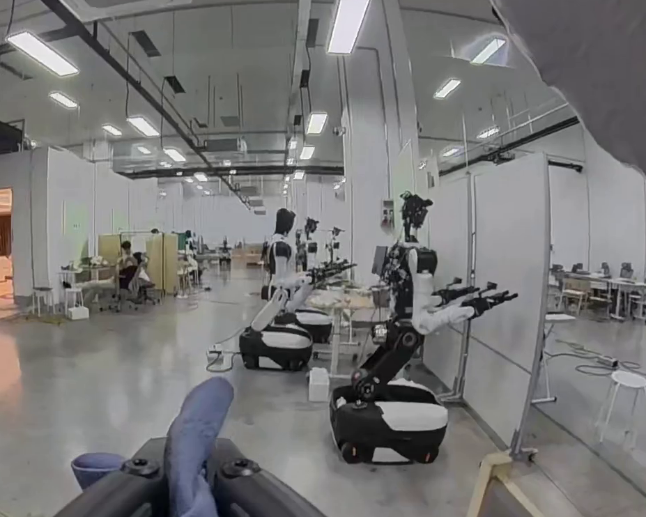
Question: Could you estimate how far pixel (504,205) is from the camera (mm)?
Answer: 2557 mm.

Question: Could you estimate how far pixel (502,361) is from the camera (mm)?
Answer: 2529 mm.

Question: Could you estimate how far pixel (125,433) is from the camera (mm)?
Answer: 2206 mm.

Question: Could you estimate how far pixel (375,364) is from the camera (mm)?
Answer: 2374 mm.

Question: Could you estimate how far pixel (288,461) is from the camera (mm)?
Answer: 2155 mm.

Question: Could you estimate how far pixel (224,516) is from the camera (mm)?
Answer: 73 mm.

